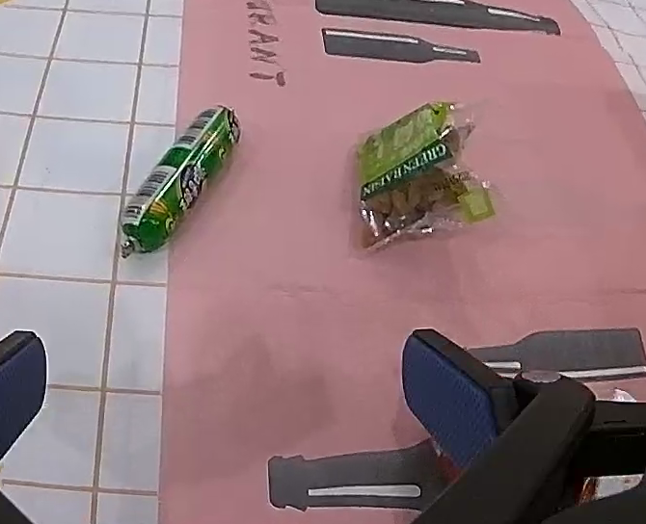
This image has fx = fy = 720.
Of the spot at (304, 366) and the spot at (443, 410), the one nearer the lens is the spot at (443, 410).
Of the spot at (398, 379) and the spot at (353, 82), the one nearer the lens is the spot at (398, 379).
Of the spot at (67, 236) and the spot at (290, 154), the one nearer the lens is the spot at (67, 236).
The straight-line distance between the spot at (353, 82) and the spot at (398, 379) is 18.0cm.
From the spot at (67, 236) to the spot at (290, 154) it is 11.3cm.
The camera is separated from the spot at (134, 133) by 32.7cm.
